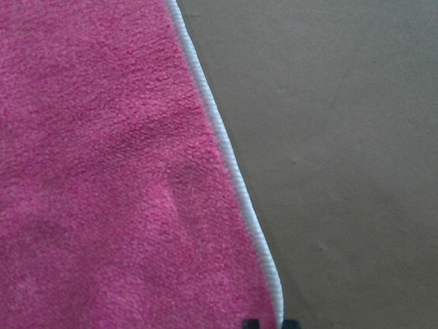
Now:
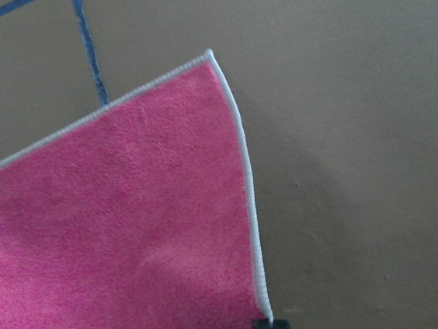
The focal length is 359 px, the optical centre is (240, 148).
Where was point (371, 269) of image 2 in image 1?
[420, 302]
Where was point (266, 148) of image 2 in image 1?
[245, 103]
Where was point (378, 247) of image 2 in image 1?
[431, 265]
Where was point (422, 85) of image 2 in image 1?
out of view
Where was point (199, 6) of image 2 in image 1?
out of view
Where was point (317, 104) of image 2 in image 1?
[326, 35]
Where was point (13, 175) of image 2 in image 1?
out of view
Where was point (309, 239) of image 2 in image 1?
[315, 253]
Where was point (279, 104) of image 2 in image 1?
[265, 35]
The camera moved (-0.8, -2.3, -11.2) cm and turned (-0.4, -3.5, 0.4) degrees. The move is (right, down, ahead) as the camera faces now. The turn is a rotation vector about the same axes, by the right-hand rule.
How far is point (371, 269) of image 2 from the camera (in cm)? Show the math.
Same point in image 1: (420, 302)
Lens distortion: small
With the camera's turn undone = (420, 302) rotated by (0.4, 3.5, -0.4) degrees = (449, 303)
Shift in x = 449 − 371 = 78 px
Pixels from centre = 449 − 240 = 209 px
Depth = (focal length × move right − pixels from centre × move ahead) / shift = (359 × (-0.8) − 209 × (-11.2)) / 78 = (-287.2 − (-2340.8)) / 78 = 2053.6 / 78 = 26.3 cm
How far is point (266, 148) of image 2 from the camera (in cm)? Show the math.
Same point in image 1: (245, 103)
Lens distortion: small
With the camera's turn undone = (245, 103) rotated by (0.4, 3.5, -0.4) degrees = (267, 100)
Shift in y = 100 − 148 = -48 px
Pixels from centre = 100 − 148 = -48 px
Depth = (focal length × move down − pixels from centre × move ahead) / shift = (359 × (-2.3) − (-48) × (-11.2)) / (-48) = (-825.7 − 537.6) / (-48) = -1363.3 / (-48) = 28.4 cm
